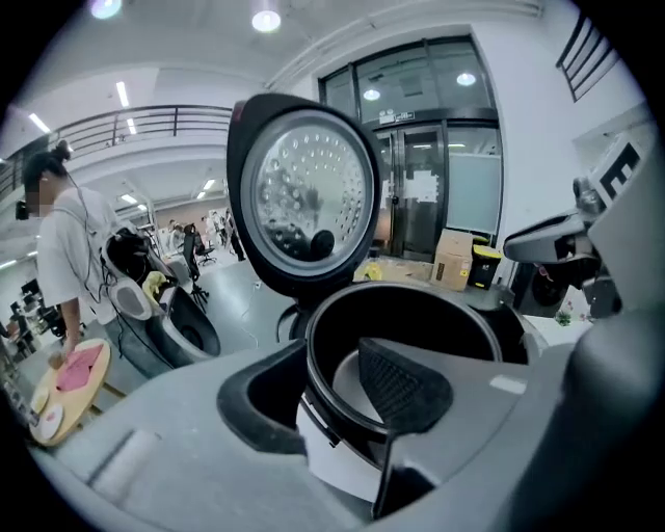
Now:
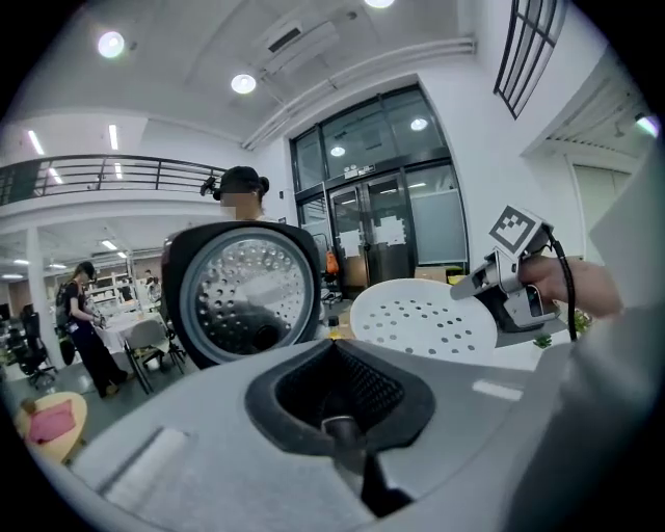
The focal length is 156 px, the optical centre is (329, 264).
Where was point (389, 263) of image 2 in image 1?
[415, 221]
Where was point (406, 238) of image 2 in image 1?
[438, 197]
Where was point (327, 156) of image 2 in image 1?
[360, 98]
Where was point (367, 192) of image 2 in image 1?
[402, 142]
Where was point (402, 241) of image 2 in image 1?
[433, 199]
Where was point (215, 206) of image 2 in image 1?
hidden
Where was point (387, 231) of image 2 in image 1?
[419, 185]
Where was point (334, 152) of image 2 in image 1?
[367, 95]
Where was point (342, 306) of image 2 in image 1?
hidden
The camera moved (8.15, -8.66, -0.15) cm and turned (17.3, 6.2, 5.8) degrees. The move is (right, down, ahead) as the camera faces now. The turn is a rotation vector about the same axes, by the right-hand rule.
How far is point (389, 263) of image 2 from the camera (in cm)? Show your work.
In image 1: (415, 221)
Lens distortion: too large to triangulate
Estimated depth ≈ 292.0 cm
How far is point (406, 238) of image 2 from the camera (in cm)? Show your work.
In image 1: (438, 197)
Lens distortion: too large to triangulate
Estimated depth ≈ 267.0 cm
